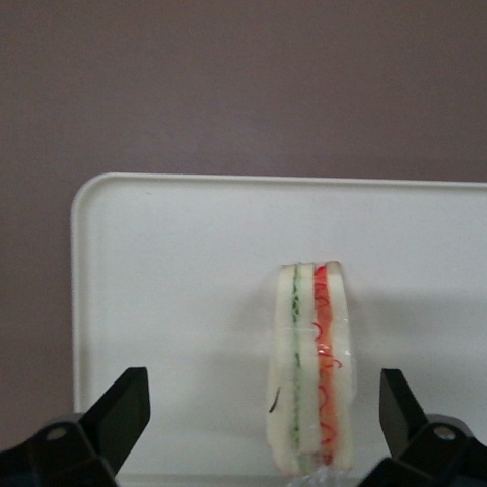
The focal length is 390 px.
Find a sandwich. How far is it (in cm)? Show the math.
Location: (312, 371)
Edge pixels: (269, 368), (353, 368)
Span in pixels = 353 − 269 = 84 px
Physical span ≈ 5.7 cm
Depth = focal length × physical span / span in pixels = 390 × 5.7 / 84 = 26.5 cm
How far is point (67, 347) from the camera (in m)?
0.321
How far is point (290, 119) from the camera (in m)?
0.311
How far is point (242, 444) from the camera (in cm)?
32.5
